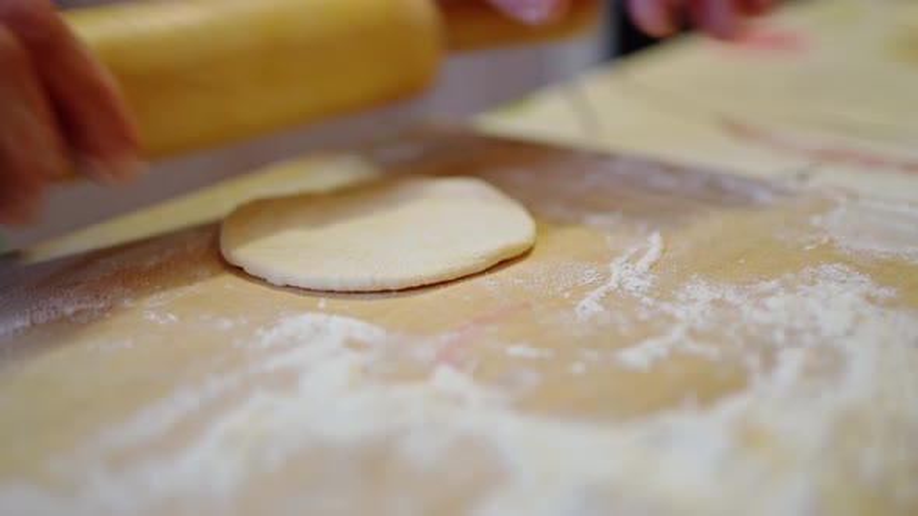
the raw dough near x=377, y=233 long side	0.12 metres
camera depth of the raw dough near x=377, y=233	0.46 metres
